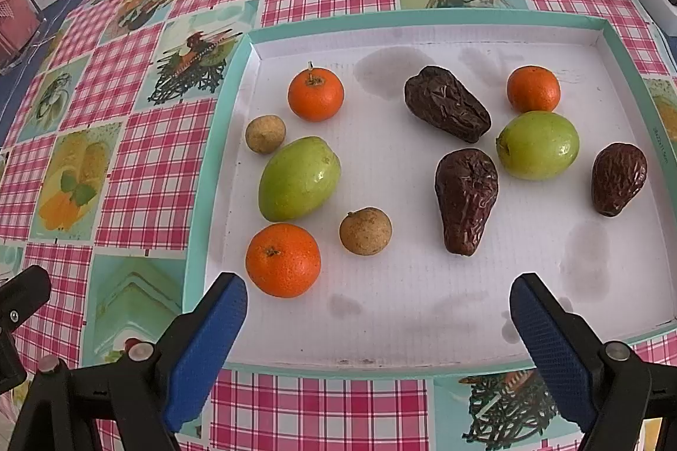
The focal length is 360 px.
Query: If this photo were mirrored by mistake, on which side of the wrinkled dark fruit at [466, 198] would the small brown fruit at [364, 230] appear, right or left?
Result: right
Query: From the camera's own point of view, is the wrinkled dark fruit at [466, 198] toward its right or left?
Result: right
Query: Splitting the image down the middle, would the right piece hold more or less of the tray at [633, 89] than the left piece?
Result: more
